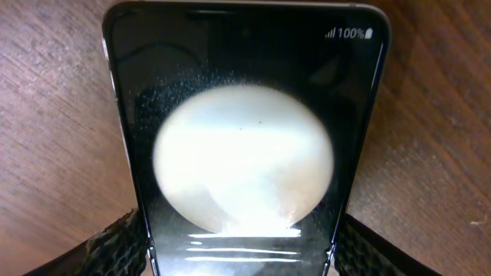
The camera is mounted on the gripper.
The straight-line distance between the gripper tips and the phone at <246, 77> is 59 millimetres.
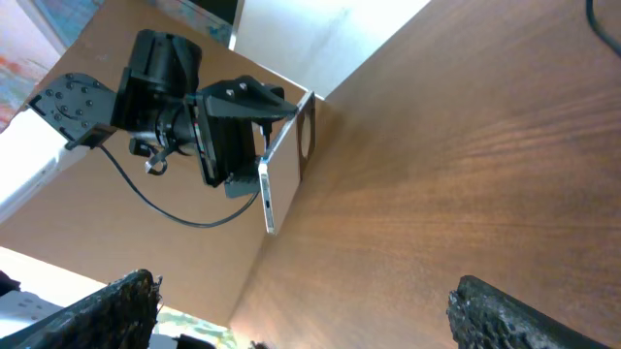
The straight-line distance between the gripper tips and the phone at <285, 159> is 189 millimetres.
